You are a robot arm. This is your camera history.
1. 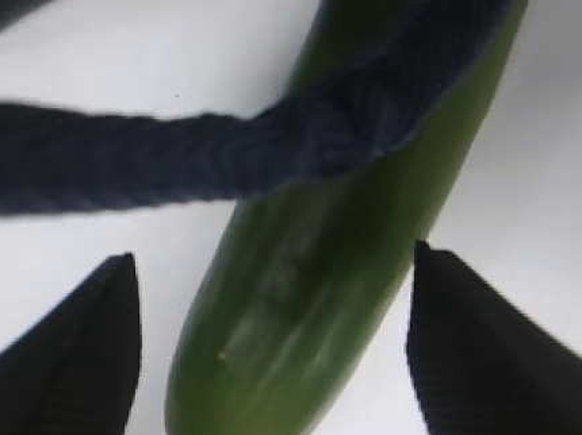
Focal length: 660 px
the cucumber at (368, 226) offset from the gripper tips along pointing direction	21 millimetres
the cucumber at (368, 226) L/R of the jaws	right
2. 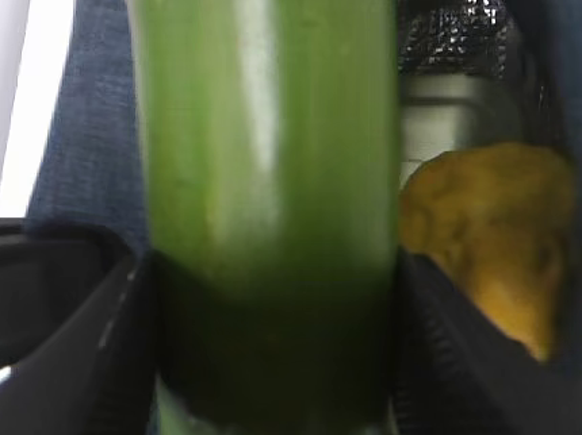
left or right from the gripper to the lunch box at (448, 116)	right
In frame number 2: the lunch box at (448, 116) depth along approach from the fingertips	137 millimetres
